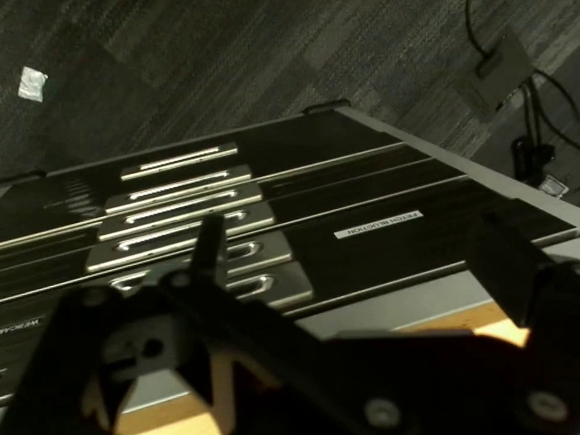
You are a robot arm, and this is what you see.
Operator: How far back from the lens is pixel (211,111)? (Unit: inches)
Robot: 47.3
Operator: For this image, determine the depth of pixel (244,66). (Unit: inches)
Robot: 46.6
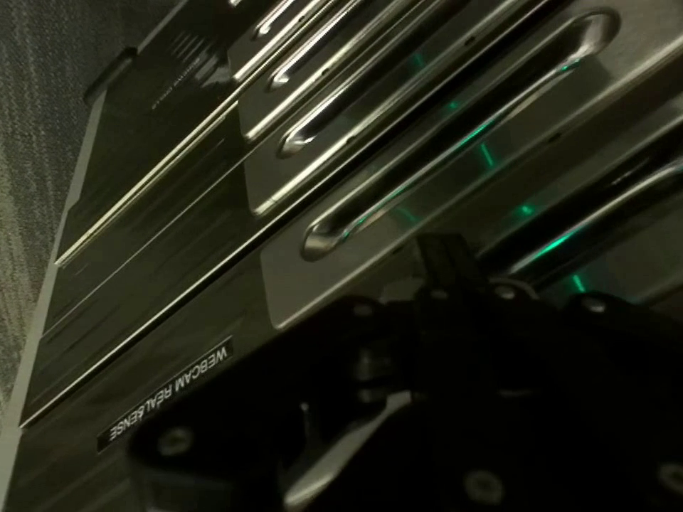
Operator: How far back from the lens is pixel (57,168)? (Unit: inches)
Robot: 42.2
Operator: For this image, determine the depth of pixel (13,44). (Unit: inches)
Robot: 35.8
